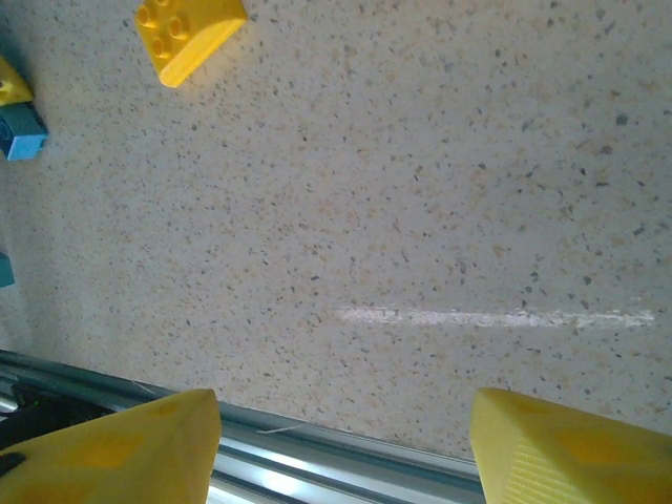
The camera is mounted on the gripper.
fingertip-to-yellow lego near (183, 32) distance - 0.184m.
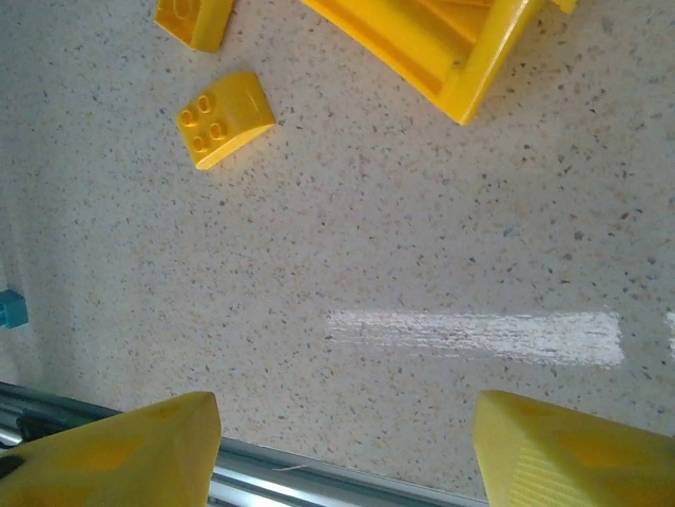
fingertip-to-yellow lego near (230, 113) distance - 0.183m.
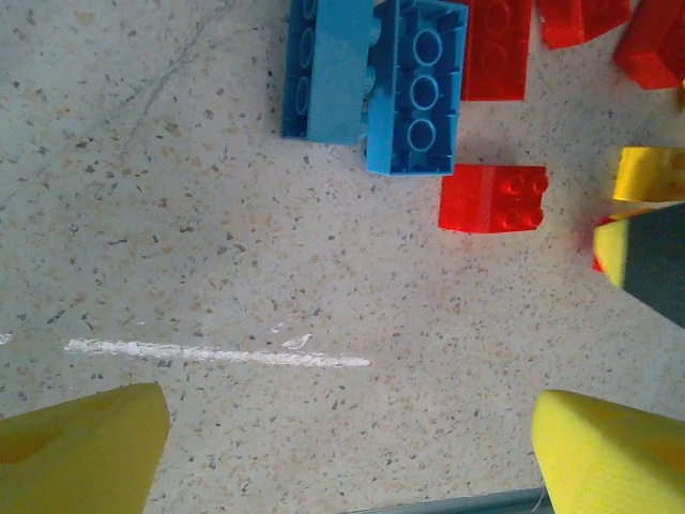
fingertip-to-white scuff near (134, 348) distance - 0.109m.
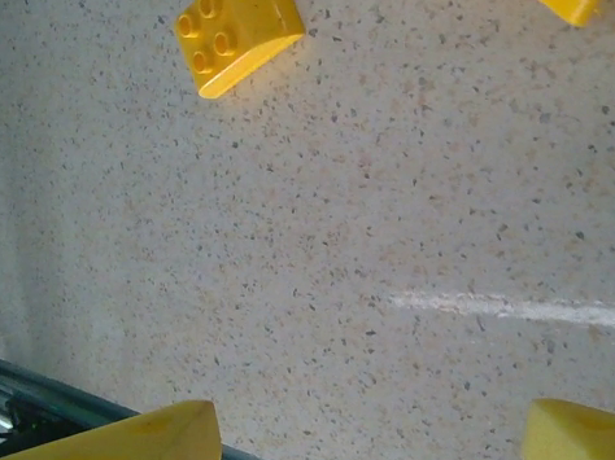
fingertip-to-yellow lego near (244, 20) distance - 0.165m.
